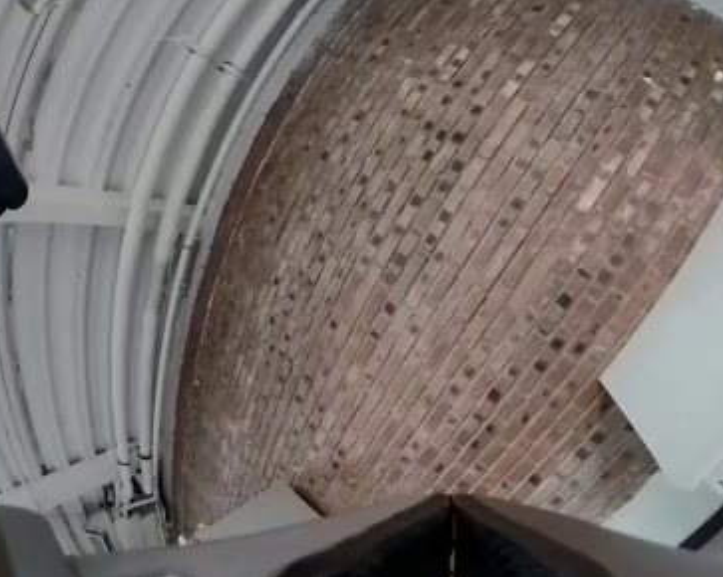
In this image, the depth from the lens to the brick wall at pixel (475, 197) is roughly 36 in.
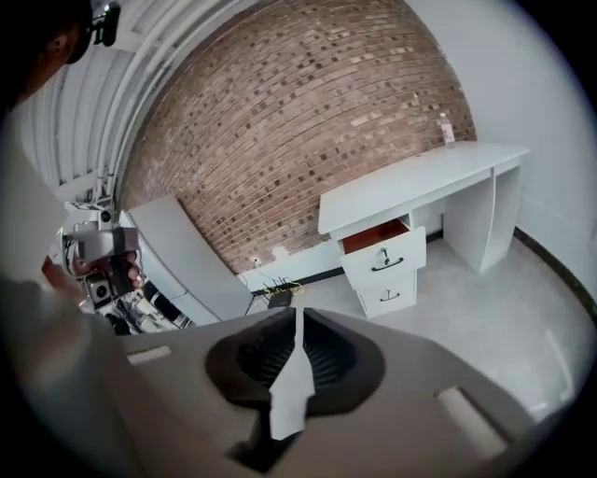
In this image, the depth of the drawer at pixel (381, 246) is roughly 17 in.
